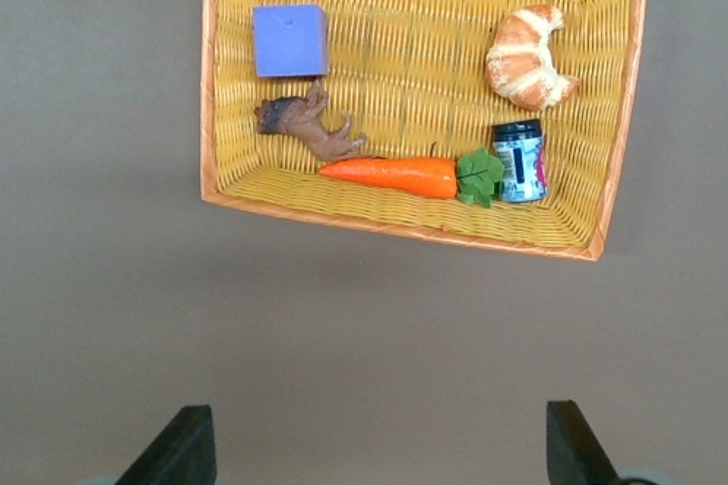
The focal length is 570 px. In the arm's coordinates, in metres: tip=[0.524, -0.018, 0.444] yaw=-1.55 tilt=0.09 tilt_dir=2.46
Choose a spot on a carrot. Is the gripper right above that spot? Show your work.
Carrot: at (427, 177)
Spot straight below the gripper: (428, 190)
Gap right in the image ~ -0.002 m
Gap up in the image ~ 0.014 m
Image right, in the arm's axes = (cos(yaw), sin(yaw)) = (cos(-1.55), sin(-1.55)) = (0.021, -1.000)
Image up, in the arm's axes = (-sin(yaw), cos(yaw)) = (1.000, 0.021)
Move = gap right * image right + gap up * image up = -0.002 * (0.021, -1.000) + 0.014 * (1.000, 0.021) = (0.014, 0.002) m
Target = tip + move = (0.524, -0.018) + (0.014, 0.002) = (0.538, -0.016) m
Distance to move = sqrt(0.014**2 + 0.002**2) = 0.014 m
Lined up (within 0.02 m)? 0.014 < 0.02, so yes
